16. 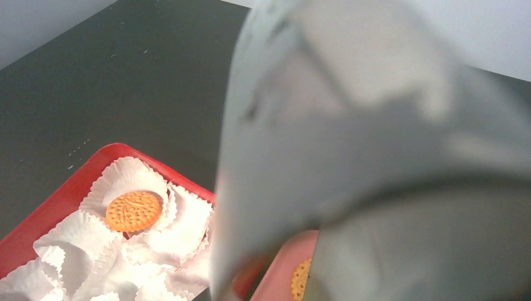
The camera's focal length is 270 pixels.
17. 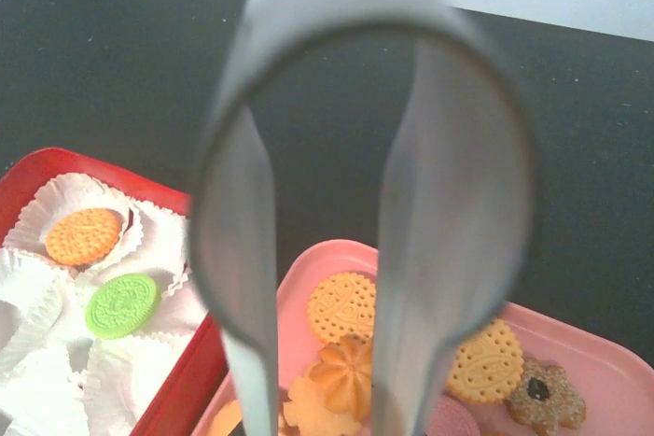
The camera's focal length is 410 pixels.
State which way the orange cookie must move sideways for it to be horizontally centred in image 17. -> Right
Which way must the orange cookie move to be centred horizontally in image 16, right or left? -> Right
